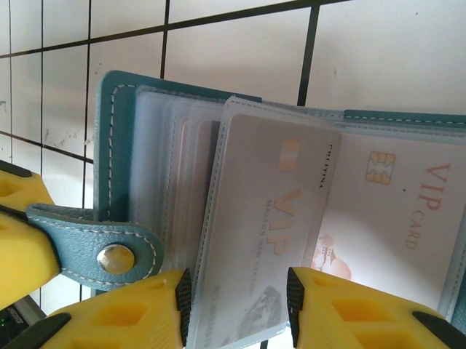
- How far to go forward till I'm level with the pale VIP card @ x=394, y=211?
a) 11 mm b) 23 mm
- b)
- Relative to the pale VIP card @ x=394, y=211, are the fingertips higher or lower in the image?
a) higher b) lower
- b)
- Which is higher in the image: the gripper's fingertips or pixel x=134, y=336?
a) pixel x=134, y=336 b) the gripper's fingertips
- b)
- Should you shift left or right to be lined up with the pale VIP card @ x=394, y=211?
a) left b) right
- b)
